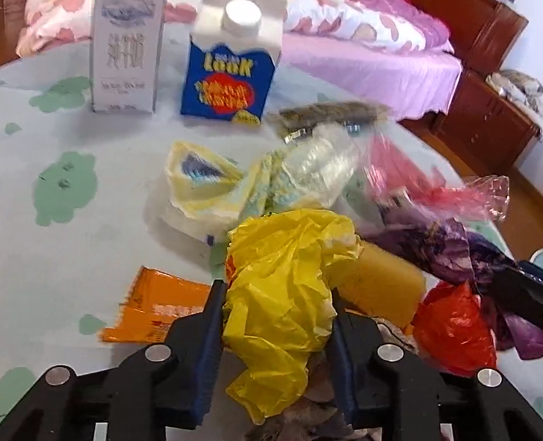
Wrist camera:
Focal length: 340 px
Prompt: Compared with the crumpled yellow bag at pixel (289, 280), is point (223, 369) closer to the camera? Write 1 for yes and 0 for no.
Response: 0

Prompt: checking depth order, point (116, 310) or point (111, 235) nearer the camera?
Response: point (116, 310)

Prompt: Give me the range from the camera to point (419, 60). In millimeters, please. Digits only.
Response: 1314

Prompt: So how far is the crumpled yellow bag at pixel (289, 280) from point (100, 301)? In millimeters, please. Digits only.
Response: 111

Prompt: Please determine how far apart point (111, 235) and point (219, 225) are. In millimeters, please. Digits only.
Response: 65

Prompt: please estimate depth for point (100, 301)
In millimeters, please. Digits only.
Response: 154

